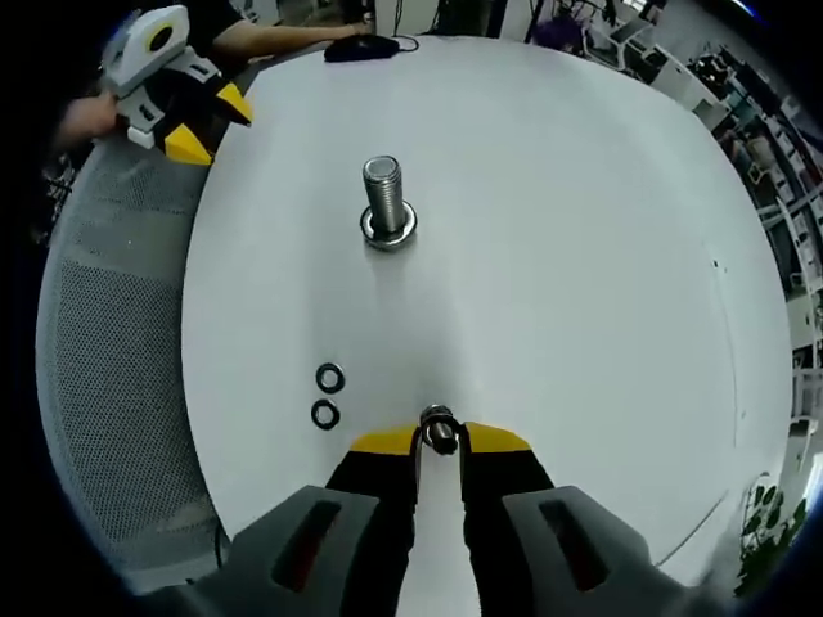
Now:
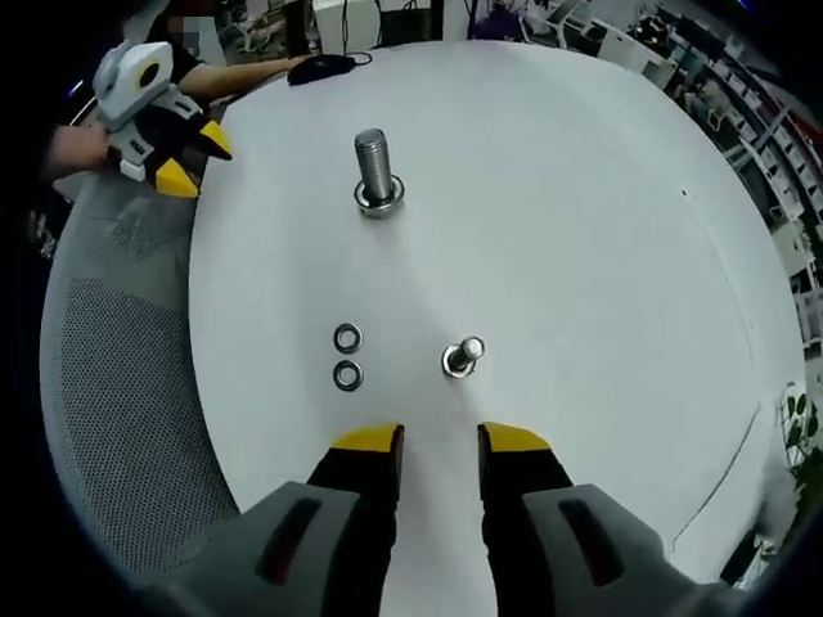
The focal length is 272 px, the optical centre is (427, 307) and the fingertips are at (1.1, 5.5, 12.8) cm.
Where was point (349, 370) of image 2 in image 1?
[327, 410]
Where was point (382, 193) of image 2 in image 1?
[391, 226]
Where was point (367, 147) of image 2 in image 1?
[377, 182]
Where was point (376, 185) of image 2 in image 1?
[384, 218]
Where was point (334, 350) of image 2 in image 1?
[316, 387]
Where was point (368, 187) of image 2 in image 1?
[376, 217]
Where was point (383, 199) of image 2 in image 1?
[391, 233]
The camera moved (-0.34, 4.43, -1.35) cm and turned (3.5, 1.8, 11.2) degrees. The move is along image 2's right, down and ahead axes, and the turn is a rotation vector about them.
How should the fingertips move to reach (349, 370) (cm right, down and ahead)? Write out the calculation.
Match in image 1: (327, 410)
Lens distortion: too large to triangulate
Depth: about 16.2 cm
Right of the camera: about -4.9 cm
Down from the camera: about 4.0 cm
From the fingertips = (right, down, depth) - fingertips = (-4.9, 4.0, 16.2) - (1.1, 5.5, 12.8) = (-6.0, -1.5, 3.4) cm
Between the fingers? no
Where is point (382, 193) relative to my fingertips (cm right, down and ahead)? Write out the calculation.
Match in image 1: (391, 226)
Lens distortion: too large to triangulate
Depth: about 17.4 cm
Right of the camera: about -3.1 cm
Down from the camera: about -7.8 cm
From the fingertips = (right, down, depth) - fingertips = (-3.1, -7.8, 17.4) - (1.1, 5.5, 12.8) = (-4.2, -13.3, 4.6) cm
Between the fingers? no
